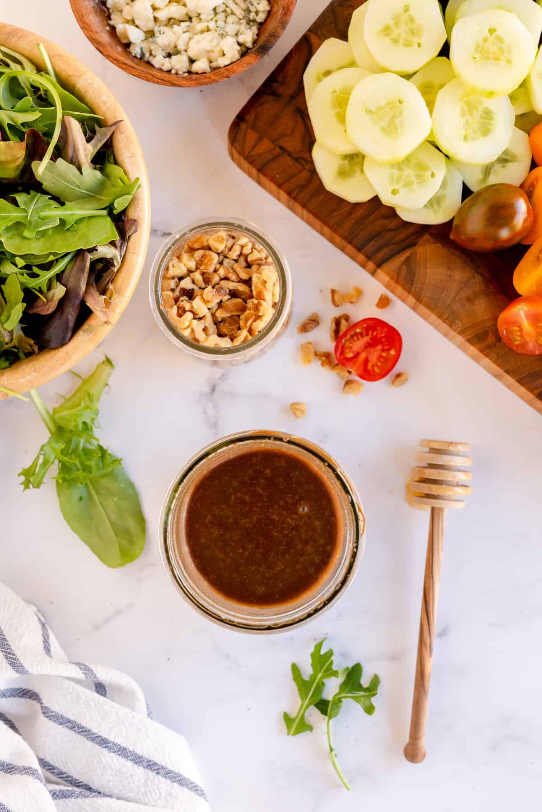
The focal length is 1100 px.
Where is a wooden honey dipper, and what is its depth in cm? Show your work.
Position in the image: (439, 499)
Opposite edges: (414, 762), (444, 442)
Span in the image = √((444 - 414)² + (762 - 442)²) = 321 px
Actual span ≈ 15.7 cm
Distance from the camera = focal length × actual span / span in the image = 1100 × 15.7 / 321 = 53.8 cm
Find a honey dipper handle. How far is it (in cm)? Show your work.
Position in the image: (427, 637)
Opposite edges: (414, 763), (439, 507)
Span in the image = √((439 - 414)² + (763 - 507)²) = 257 px
Actual span ≈ 12.8 cm
Distance from the camera = focal length × actual span / span in the image = 1100 × 12.8 / 257 = 54.8 cm
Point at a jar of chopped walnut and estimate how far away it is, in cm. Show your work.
Position in the image: (222, 291)
Opposite edges: (175, 234), (267, 348)
Span in the image = √((267 - 175)² + (348 - 234)²) = 146 px
Actual span ≈ 7.1 cm
Distance from the camera = focal length × actual span / span in the image = 1100 × 7.1 / 146 = 53.5 cm
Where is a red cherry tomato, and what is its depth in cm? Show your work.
Position in the image: (369, 348)
Opposite edges: (335, 356), (402, 342)
Span in the image = √((402 - 335)² + (356 - 342)²) = 68 px
Actual span ≈ 3.4 cm
Distance from the camera = focal length × actual span / span in the image = 1100 × 3.4 / 68 = 55.0 cm
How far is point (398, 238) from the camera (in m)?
0.528
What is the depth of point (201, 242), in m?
0.538
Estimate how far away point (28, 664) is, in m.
0.553
